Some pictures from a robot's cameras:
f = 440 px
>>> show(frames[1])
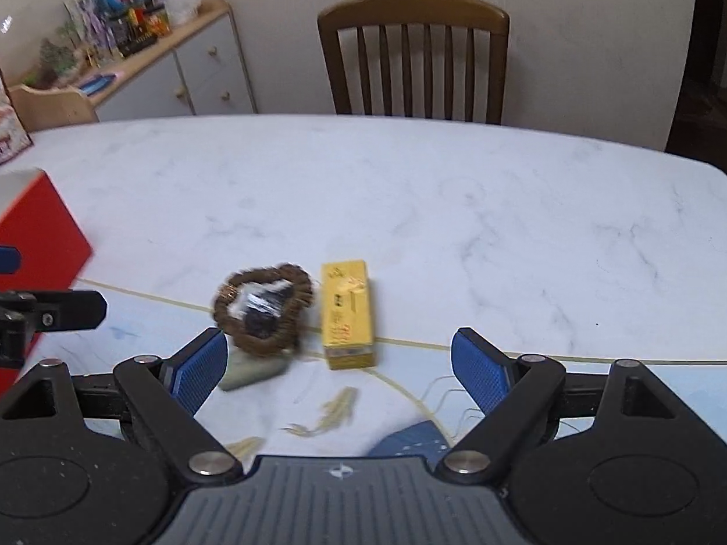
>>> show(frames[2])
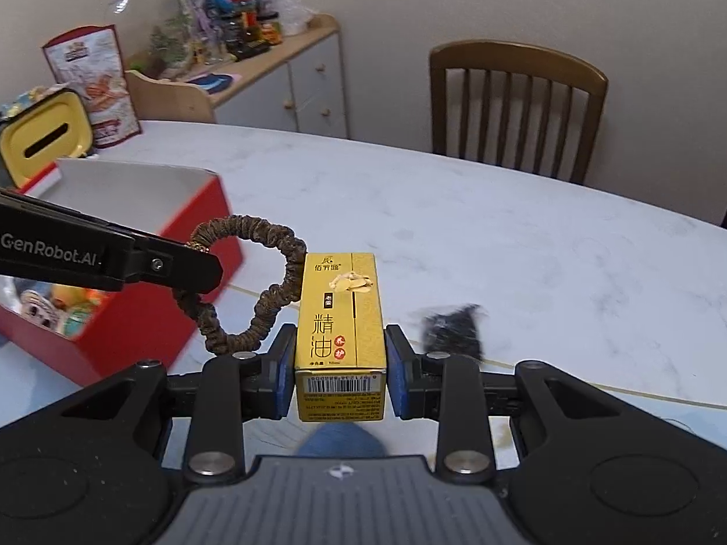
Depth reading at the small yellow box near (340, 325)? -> About 13.7 cm.
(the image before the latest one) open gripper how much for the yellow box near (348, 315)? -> About 3.4 cm.
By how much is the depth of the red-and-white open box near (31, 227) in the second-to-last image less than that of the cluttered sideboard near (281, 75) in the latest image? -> 62.4 cm.
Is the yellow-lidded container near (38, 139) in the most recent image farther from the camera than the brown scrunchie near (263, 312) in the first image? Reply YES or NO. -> YES.
